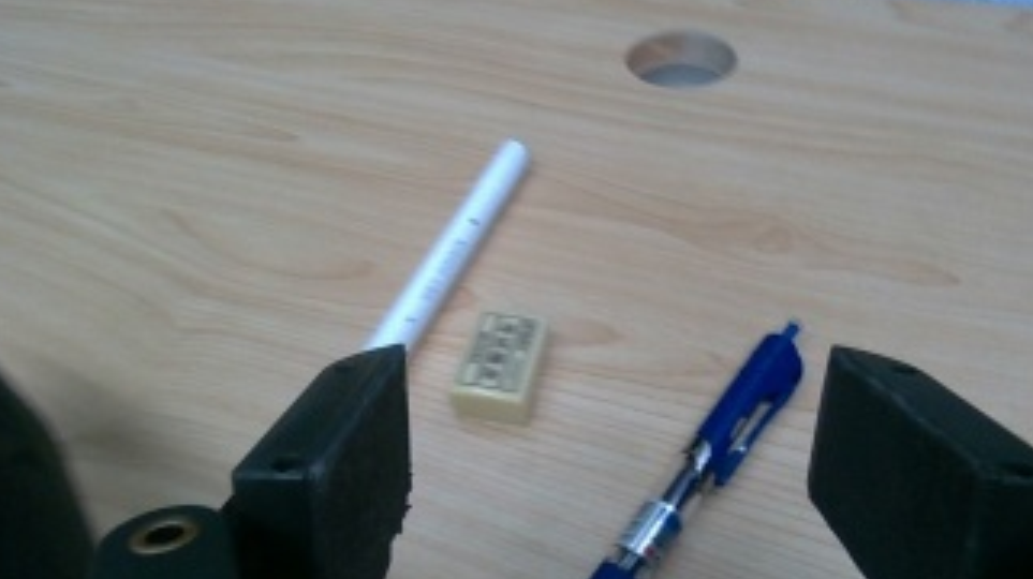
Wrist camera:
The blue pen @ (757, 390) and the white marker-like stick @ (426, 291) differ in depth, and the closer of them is the blue pen.
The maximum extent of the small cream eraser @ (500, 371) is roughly 0.033 metres.
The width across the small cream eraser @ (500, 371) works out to 0.022 metres.
